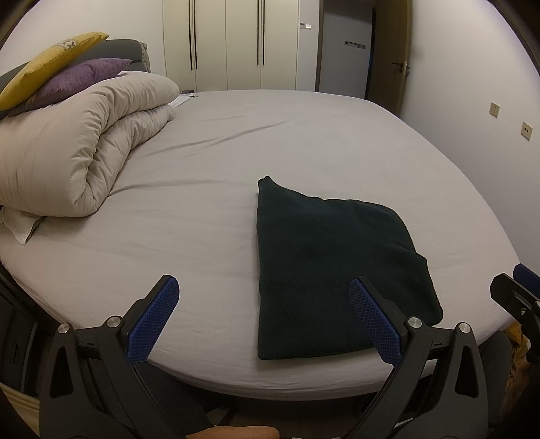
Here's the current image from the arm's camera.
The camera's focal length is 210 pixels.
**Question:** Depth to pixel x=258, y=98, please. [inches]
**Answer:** Approximately 46.5 inches

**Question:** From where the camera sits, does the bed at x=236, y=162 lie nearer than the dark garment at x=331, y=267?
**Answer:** Nope

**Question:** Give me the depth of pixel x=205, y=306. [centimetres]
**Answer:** Approximately 25.6 centimetres

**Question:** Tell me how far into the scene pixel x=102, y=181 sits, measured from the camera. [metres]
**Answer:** Approximately 0.409 metres

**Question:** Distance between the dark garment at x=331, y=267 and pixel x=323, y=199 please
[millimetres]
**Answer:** Approximately 170 millimetres

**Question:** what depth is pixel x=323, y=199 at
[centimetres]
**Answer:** Approximately 41.8 centimetres

